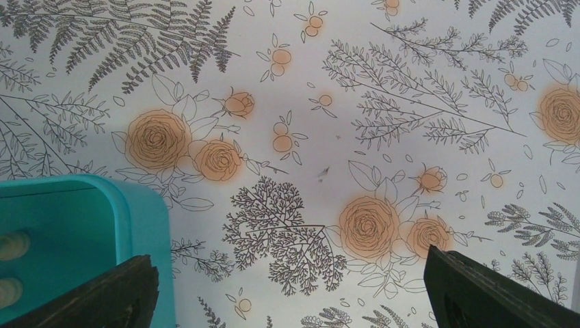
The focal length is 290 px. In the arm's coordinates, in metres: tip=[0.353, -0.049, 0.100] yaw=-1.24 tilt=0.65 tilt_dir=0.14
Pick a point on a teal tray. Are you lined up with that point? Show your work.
Teal tray: pixel (93, 219)
Going straight down, the gripper lands at: (279, 248)
Gap right in the picture ≈ -0.111 m
Gap up in the picture ≈ 0.018 m
Picture right, in the arm's axes = (cos(yaw), sin(yaw)) = (cos(-1.24), sin(-1.24)) = (0.325, -0.946)
Picture up, in the arm's axes = (-sin(yaw), cos(yaw)) = (0.946, 0.325)
Move = gap right × picture right + gap up × picture up = -0.111 × (0.325, -0.946) + 0.018 × (0.946, 0.325) = (-0.019, 0.111) m
Target = tip + move = (0.353, -0.049) + (-0.019, 0.111) = (0.334, 0.062) m
Distance to move = √((-0.019)² + 0.111²) = 0.113 m
Lined up (within 0.02 m)? 0.113 ≥ 0.02, so no
